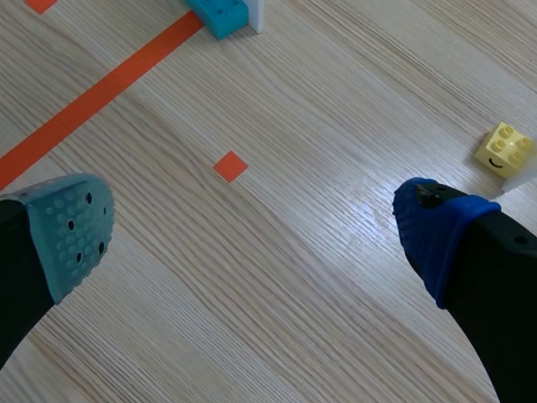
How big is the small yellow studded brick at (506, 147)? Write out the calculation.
Real span ≈ 3.9 cm
Endpoints: (491, 170), (518, 132)
Span in the image = √((518 - 491)² + (170 - 132)²) = 47 px
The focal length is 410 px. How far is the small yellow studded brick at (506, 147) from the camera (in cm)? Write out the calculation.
Distance from the camera = focal length · real span / span in the image = 410 · 3.9 / 47 = 34.0 cm
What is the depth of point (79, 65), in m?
0.324
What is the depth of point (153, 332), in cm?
26.8
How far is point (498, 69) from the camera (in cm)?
38.4
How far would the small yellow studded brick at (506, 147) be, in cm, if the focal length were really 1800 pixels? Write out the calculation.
Distance from the camera = focal length · real span / span in the image = 1800 · 3.9 / 47 = 149.4 cm
